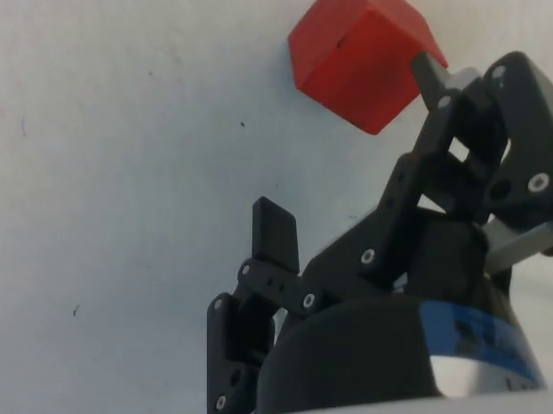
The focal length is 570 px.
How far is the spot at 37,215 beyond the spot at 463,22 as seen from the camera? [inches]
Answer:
Around 3.1 in.
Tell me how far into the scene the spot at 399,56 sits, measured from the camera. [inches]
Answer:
Around 9.8 in.
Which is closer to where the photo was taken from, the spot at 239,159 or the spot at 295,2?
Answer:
The spot at 295,2.
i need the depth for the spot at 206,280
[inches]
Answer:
Around 16.8 in.
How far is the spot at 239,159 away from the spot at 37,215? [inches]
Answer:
Around 5.4 in.
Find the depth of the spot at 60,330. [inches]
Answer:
Around 18.1 in.
